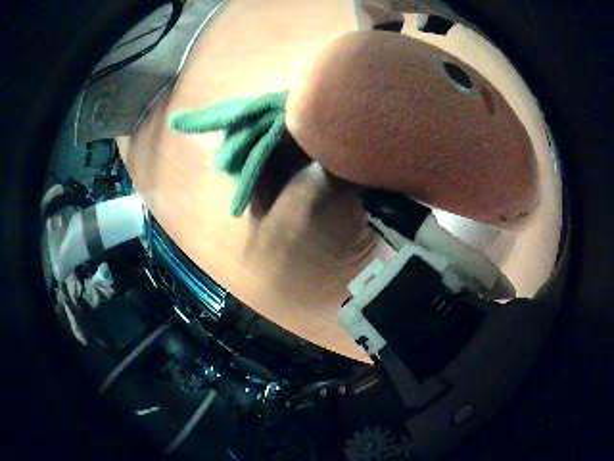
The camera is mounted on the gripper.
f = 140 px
Operator: Depth estimate for the surface at (x=273, y=312), please. Answer in inches. Roughly is fine.
Robot: 5 inches
Operator: What distance is the surface at (x=210, y=181) from the camera at? Answer in inches. Roughly is fine.
Robot: 4 inches
Operator: For the log: distance between the surface at (x=273, y=312) and the surface at (x=302, y=244)? Answer in inches. Roughly is fine.
Robot: 3 inches
Operator: How much distance separates the camera from the surface at (x=302, y=244)? Answer in inches. Roughly is fine.
Robot: 4 inches
Operator: How much distance separates the camera from the surface at (x=238, y=291)? Answer in inches. Roughly is fine.
Robot: 5 inches
Operator: i need the depth for the surface at (x=219, y=206)
Answer in inches. Roughly is fine.
Robot: 4 inches
Operator: Need depth of the surface at (x=325, y=210) from the camera. Answer in inches. Roughly is fine.
Robot: 4 inches
